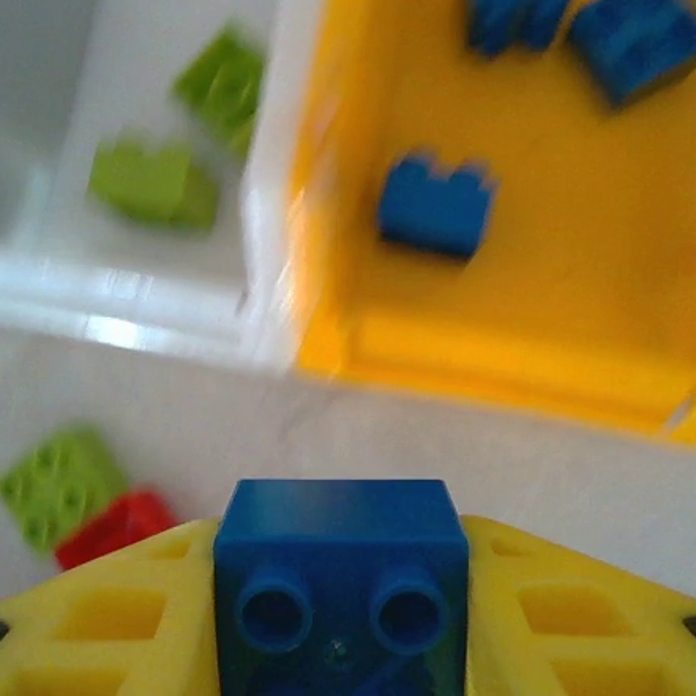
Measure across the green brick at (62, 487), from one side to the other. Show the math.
Real span ≈ 2.9 cm
Opposite edges: (34, 450), (88, 520)
Span in the image = √((88 - 34)² + (520 - 450)²) = 88 px
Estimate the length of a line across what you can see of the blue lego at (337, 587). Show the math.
Real span ≈ 2.9 cm
Opposite edges: (215, 587), (466, 587)
Span in the image = 466 - 215 = 251 px
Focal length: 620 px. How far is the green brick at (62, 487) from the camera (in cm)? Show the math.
Distance from the camera = focal length × real span / span in the image = 620 × 2.9 / 88 = 20.4 cm
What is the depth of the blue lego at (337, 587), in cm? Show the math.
Distance from the camera = focal length × real span / span in the image = 620 × 2.9 / 251 = 7.2 cm
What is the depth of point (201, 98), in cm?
20.6
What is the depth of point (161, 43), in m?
0.23
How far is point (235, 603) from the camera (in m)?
0.07
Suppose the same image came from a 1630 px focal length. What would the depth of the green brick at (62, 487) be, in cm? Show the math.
Distance from the camera = focal length × real span / span in the image = 1630 × 2.9 / 88 = 53.7 cm
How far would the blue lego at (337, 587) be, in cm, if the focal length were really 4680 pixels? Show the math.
Distance from the camera = focal length × real span / span in the image = 4680 × 2.9 / 251 = 54.1 cm
